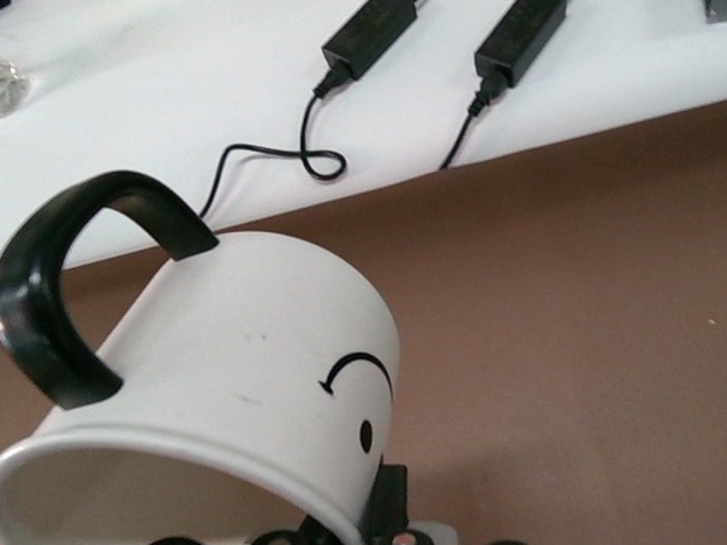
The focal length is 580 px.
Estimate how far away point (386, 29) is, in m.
0.612
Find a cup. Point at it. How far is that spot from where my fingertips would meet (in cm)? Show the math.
Where the fingertips would meet: at (367, 499), depth ≈ 16.4 cm
Cup: at (241, 424), depth ≈ 11.8 cm
Forward = object depth − fingertip depth = 11.8 − 16.4 = -4.6 cm
Right of the fingertips ≈ -2.3 cm
Down from the fingertips ≈ -3.3 cm
Total distance = √(forward² + right² + down²) = √((-4.6)² + (-2.3)² + (-3.3)²) = 6.1 cm
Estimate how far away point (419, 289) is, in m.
0.493
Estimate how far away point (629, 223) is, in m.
0.479
